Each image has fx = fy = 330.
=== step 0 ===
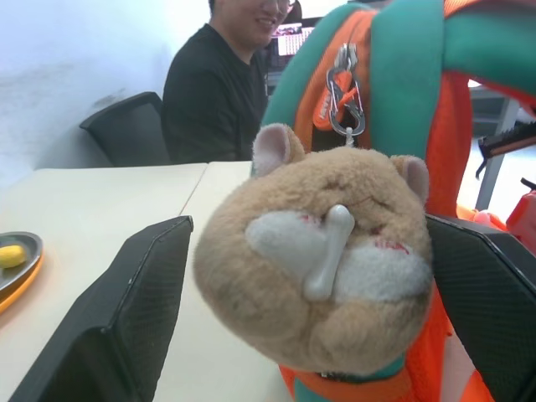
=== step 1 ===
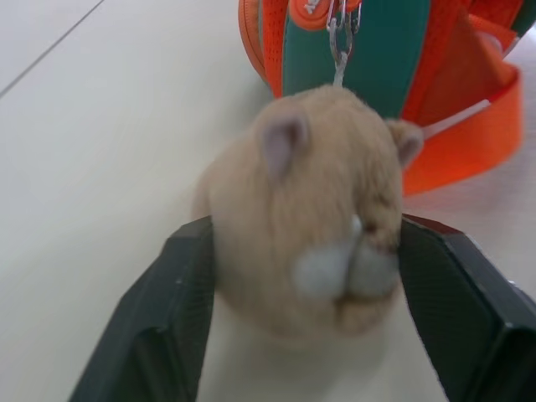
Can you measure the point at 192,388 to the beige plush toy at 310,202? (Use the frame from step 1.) 4.8 cm.
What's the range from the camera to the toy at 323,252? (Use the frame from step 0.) 8.1 cm.
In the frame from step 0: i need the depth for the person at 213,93 83.5 cm.
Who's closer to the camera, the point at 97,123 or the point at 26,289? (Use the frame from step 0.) The point at 26,289.
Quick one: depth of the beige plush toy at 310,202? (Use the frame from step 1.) 8.0 cm.
